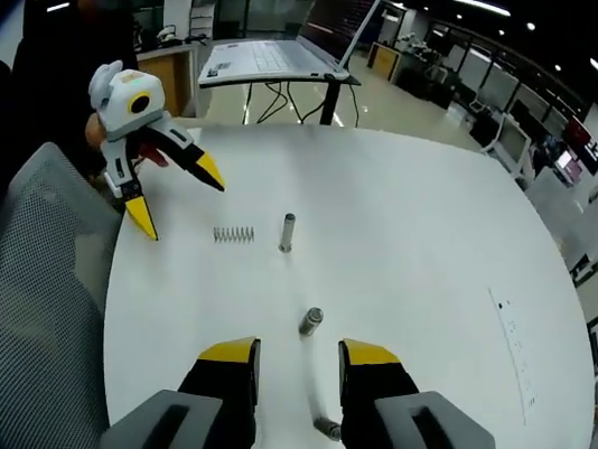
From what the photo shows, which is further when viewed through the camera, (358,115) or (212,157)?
(358,115)

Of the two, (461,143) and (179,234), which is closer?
(179,234)

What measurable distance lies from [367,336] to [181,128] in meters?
0.334

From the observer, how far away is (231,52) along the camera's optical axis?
0.442 meters

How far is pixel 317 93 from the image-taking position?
276.5cm

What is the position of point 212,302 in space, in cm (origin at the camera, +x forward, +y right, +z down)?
(23.9, -9.6, 8.5)

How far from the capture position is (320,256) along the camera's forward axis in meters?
0.299

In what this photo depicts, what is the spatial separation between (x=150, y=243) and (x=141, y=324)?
0.110 meters

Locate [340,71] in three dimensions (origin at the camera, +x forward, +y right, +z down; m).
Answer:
(0.362, 0.076, -0.279)

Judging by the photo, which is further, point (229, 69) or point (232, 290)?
point (229, 69)

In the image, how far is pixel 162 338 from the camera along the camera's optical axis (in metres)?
0.202

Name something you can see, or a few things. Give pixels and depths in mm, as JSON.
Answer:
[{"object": "loose spring", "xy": [233, 234], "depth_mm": 298}]

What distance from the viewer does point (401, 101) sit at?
10.952ft

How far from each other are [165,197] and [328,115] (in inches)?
20.22

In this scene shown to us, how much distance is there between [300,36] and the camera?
522 mm

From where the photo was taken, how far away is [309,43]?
46.5 centimetres

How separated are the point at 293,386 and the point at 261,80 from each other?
0.441 metres

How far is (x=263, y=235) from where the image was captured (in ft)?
1.005
